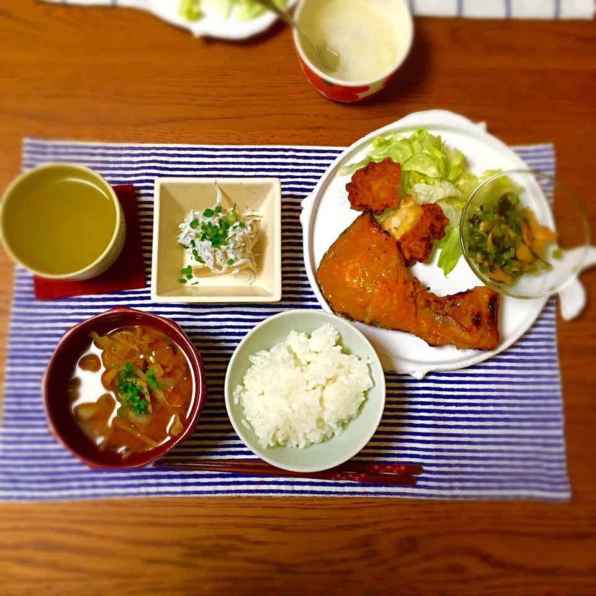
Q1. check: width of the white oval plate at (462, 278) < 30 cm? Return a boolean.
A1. True

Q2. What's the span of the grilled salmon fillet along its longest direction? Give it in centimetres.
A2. 15.0 cm.

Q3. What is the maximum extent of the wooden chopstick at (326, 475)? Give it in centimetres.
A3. 21.0 cm.

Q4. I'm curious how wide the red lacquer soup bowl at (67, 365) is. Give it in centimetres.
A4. 11.9 cm.

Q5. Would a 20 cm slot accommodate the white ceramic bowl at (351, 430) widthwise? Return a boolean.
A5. True

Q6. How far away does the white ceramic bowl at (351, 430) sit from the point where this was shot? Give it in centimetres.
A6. 45.3 cm.

